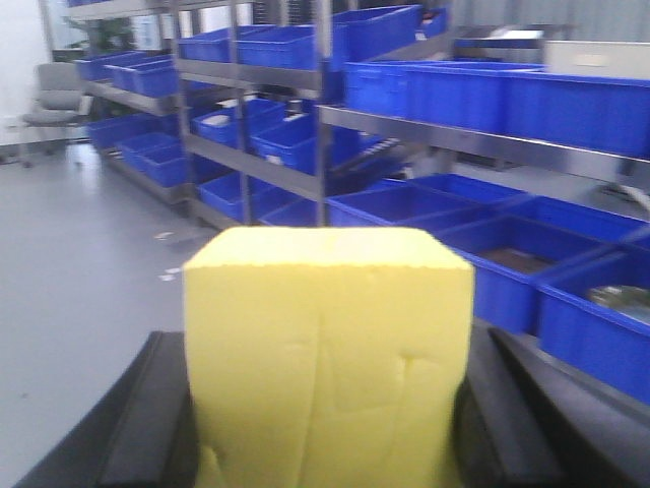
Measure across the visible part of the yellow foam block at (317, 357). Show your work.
Actual span: about 5.0 cm
Opposite edges: (187, 357), (466, 357)
Span in pixels = 466 - 187 = 279 px
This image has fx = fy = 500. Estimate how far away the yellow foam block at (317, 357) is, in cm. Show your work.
Depth = focal length * actual span / span in pixels = 500 * 5.0 / 279 = 9.0 cm
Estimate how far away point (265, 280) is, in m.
0.085
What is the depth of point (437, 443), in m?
0.093
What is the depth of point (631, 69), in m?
1.066
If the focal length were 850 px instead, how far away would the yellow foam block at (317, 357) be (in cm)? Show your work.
Depth = focal length * actual span / span in pixels = 850 * 5.0 / 279 = 15.2 cm
